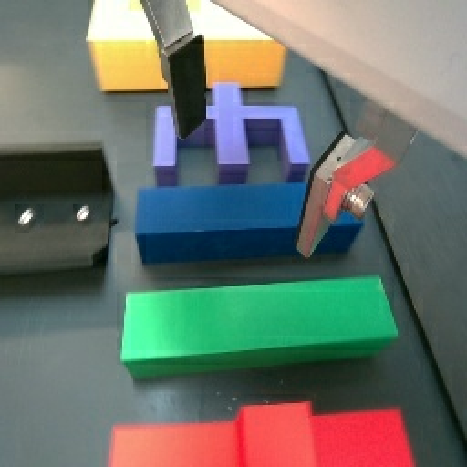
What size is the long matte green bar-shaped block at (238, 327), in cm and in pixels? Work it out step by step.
Physical size ≈ 19.7 cm
Edge pixels: (123, 336), (390, 317)
Size in pixels = √((390 - 123)² + (336 - 317)²) = 268 px
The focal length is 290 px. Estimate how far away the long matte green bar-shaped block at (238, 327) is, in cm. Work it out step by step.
Distance = focal length · physical size / size in pixels = 290 · 19.7 / 268 = 21.3 cm
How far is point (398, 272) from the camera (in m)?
0.276
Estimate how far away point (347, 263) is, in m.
0.277
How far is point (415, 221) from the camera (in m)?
0.269
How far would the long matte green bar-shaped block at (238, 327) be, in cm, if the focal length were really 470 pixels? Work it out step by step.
Distance = focal length · physical size / size in pixels = 470 · 19.7 / 268 = 34.5 cm
